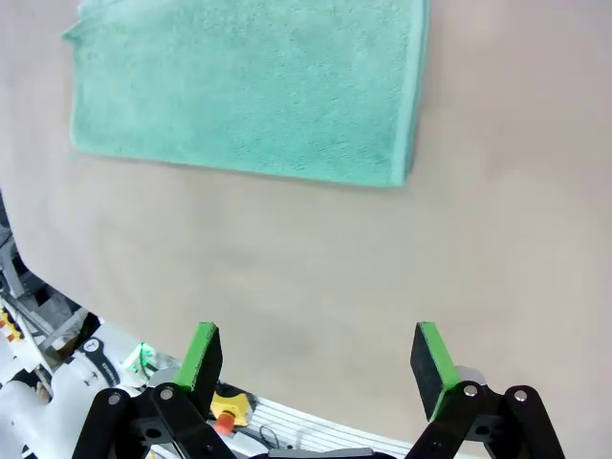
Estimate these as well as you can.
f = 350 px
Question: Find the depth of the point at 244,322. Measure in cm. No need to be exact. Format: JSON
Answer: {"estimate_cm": 37}

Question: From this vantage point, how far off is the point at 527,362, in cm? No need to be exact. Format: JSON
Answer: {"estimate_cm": 26}

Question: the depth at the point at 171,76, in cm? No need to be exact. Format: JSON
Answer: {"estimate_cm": 26}

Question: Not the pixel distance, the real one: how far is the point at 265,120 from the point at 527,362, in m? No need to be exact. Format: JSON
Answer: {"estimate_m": 0.31}

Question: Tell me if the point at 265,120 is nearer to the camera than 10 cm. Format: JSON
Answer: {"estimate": false}

